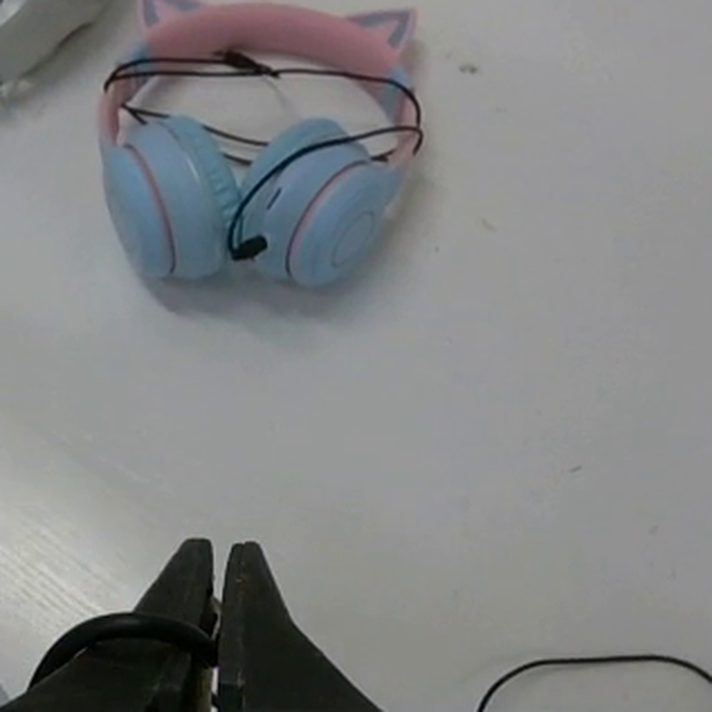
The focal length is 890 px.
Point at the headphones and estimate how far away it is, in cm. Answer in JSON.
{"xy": [304, 218], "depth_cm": 42.3}
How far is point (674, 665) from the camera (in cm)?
40.4
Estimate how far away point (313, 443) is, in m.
0.45
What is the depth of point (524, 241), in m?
0.50
